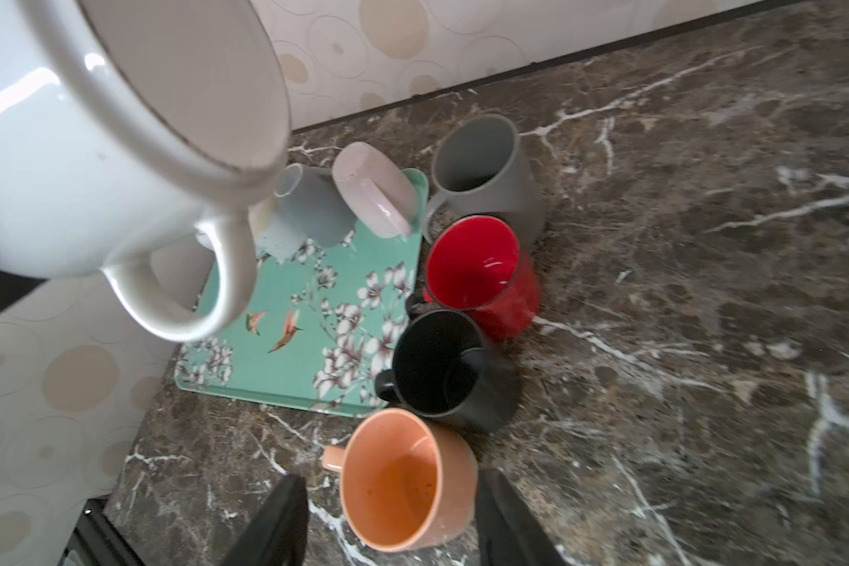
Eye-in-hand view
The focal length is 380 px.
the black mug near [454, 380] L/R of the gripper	right
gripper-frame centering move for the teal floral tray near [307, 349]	11 centimeters left / 22 centimeters down
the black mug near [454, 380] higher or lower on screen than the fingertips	higher
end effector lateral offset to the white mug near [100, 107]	6 centimeters left
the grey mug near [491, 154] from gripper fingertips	33 centimeters
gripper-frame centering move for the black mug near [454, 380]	6 centimeters right / 17 centimeters down
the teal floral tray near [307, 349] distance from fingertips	43 centimeters
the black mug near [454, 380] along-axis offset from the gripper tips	23 centimeters
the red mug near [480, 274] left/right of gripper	right
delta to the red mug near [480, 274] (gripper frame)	10 centimeters right / 9 centimeters down / 29 centimeters forward
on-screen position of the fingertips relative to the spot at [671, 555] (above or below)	above
